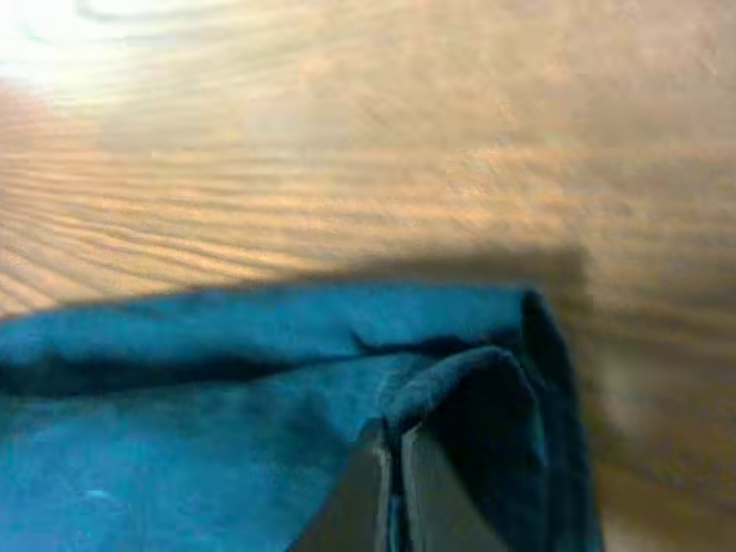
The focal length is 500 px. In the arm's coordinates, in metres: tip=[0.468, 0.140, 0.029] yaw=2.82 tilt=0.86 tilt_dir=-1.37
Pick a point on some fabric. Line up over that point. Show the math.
Fabric: at (143, 423)
Spot straight below the gripper: (459, 449)
Offset right in the image ≈ -0.113 m
Offset up in the image ≈ 0.004 m
Image right, in the arm's axes = (cos(yaw), sin(yaw)) = (cos(2.82), sin(2.82)) = (-0.949, 0.316)
Image up, in the arm's axes = (-sin(yaw), cos(yaw)) = (-0.316, -0.949)
Move = offset right · image right + offset up · image up = -0.113 · (-0.949, 0.316) + 0.004 · (-0.316, -0.949) = (0.106, -0.040) m
Goal = tip + move = (0.468, 0.140) + (0.106, -0.040) = (0.574, 0.100) m
Distance to move = √(0.106² + (-0.040)²) = 0.113 m
Already lined up (within 0.02 m)? 0.113 ≥ 0.02, so no
